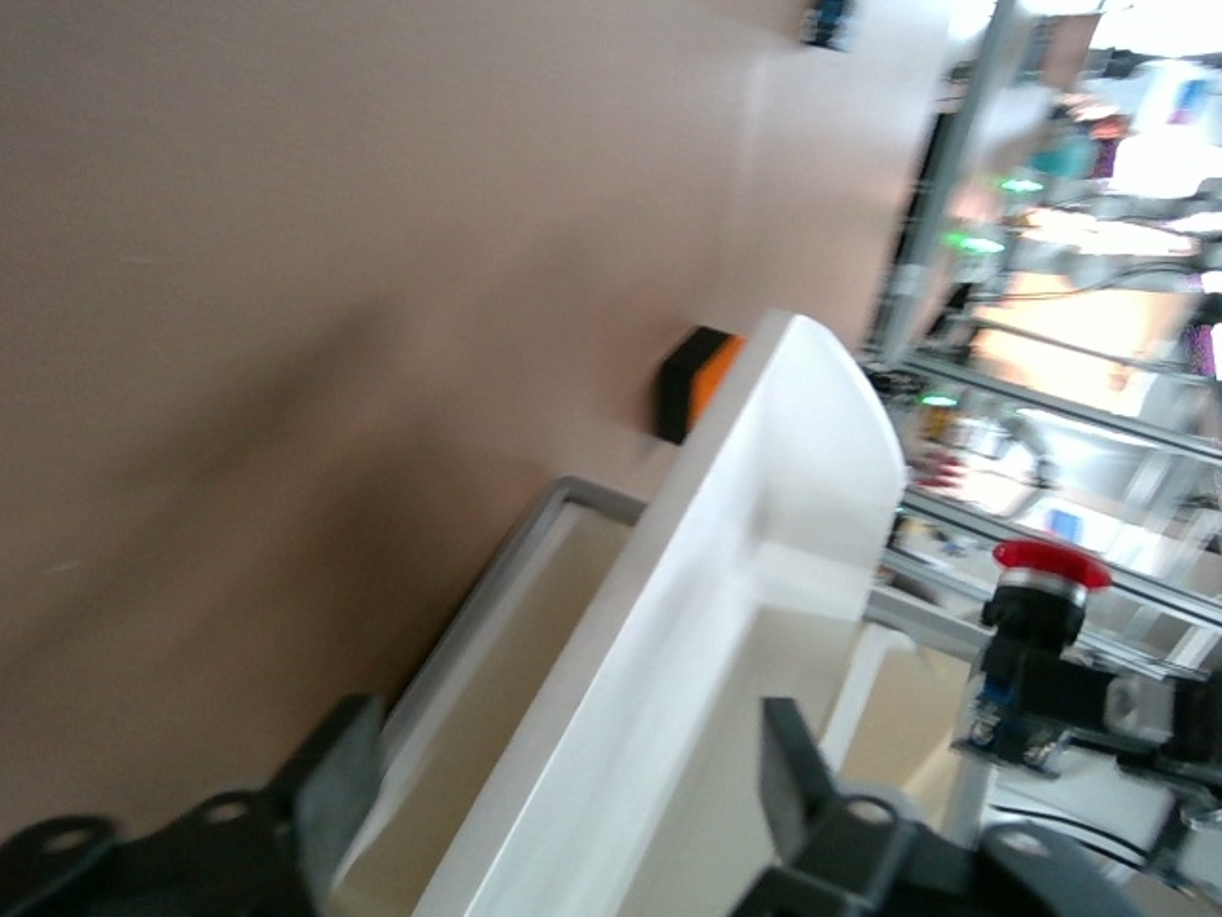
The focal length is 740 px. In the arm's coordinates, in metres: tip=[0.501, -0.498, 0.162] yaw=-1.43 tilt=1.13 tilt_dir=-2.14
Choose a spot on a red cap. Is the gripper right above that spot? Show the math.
Red cap: at (1066, 562)
Going straight down, the gripper lands at: (129, 485)
Error right in the picture ≈ 0.303 m
Error up in the picture ≈ -0.163 m
Picture right, in the arm's axes = (cos(yaw), sin(yaw)) = (cos(-1.43), sin(-1.43)) = (0.140, -0.990)
Picture up, in the arm's axes = (-sin(yaw), cos(yaw)) = (0.990, 0.140)
Move = error right × picture right + error up × picture up = 0.303 × (0.140, -0.990) + (-0.163) × (0.990, 0.140) = (-0.119, -0.323) m
Goal = tip + move = (0.501, -0.498) + (-0.119, -0.323) = (0.382, -0.821) m
Length of the move = √((-0.119)² + (-0.323)²) = 0.344 m
Lined up (within 0.02 m)? 0.344 ≥ 0.02, so no
